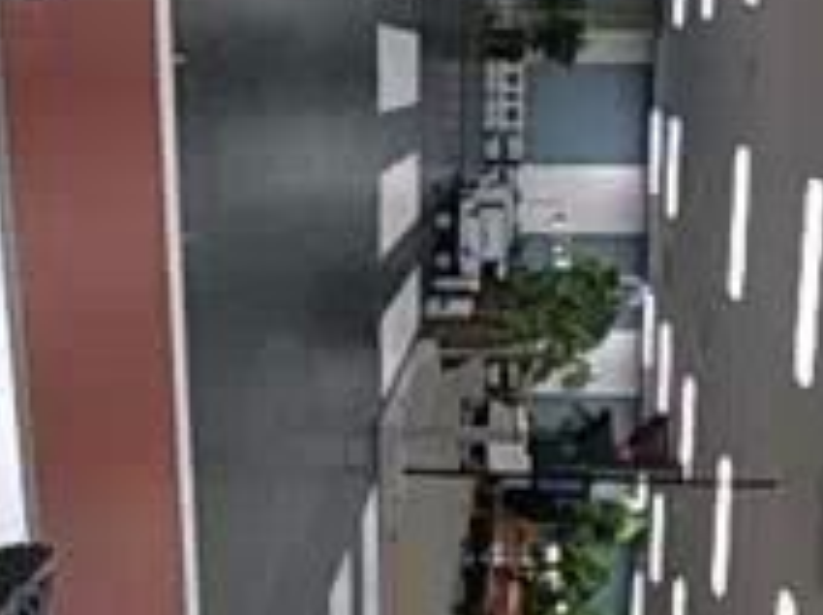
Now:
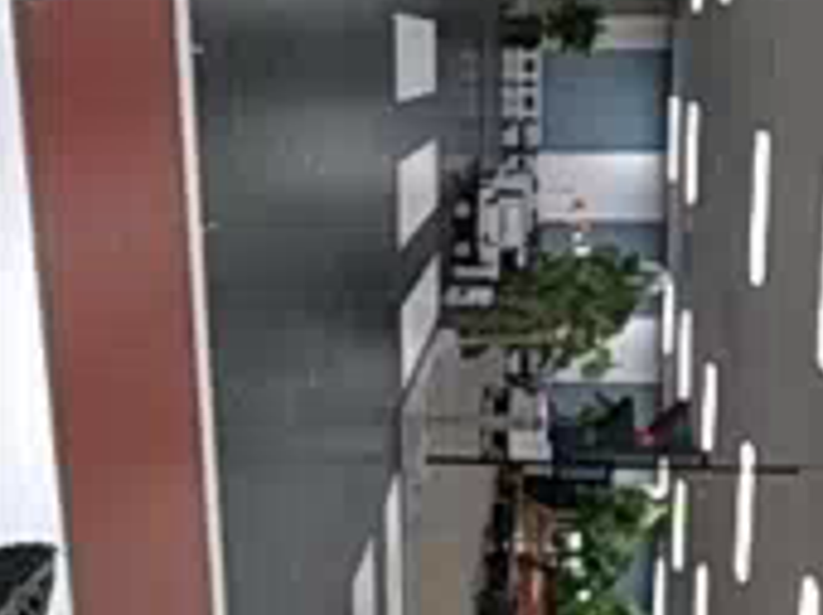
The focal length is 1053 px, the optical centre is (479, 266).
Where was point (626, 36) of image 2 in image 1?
[609, 50]
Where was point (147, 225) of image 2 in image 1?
[125, 234]
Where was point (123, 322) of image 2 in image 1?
[100, 331]
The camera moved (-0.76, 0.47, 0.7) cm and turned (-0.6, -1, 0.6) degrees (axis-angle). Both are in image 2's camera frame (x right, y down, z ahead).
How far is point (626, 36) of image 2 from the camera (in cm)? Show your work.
Same point in image 1: (609, 50)
Lens distortion: small
Without the rotation = (609, 50) rotated by (0.6, 1, -0.6) degrees = (626, 37)
Parallax in y = 37 - 36 = 1 px, too small to triangulate
Depth: about 1319.8 cm
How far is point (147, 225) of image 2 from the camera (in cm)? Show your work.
Same point in image 1: (125, 234)
Lens distortion: small
Without the rotation = (125, 234) rotated by (0.6, 1, -0.6) degrees = (145, 227)
Parallax in x = 145 - 147 = -2 px, too small to triangulate
Depth: about 278.3 cm
